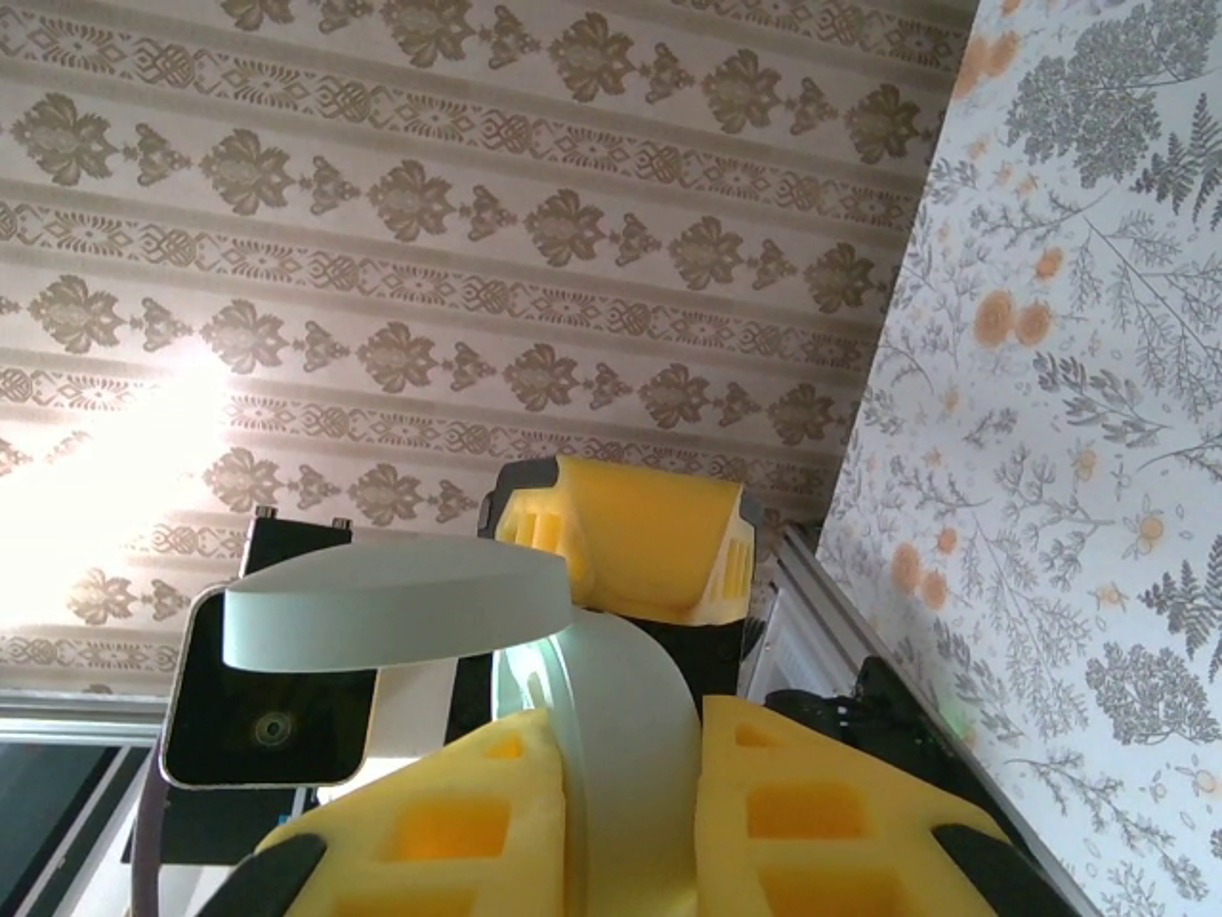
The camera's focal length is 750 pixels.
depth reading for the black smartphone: 6 inches
